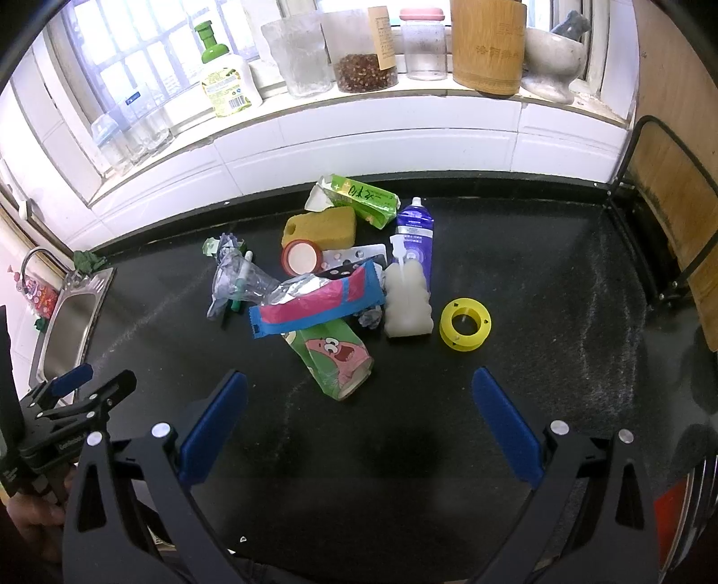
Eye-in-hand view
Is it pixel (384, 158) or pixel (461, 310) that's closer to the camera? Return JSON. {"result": "pixel (461, 310)"}
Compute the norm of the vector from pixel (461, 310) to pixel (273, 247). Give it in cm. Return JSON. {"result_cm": 28.8}
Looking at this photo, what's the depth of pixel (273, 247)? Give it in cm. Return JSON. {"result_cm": 40.9}
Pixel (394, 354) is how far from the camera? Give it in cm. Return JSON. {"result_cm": 29.8}
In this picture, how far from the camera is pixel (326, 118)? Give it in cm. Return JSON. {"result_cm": 31.3}
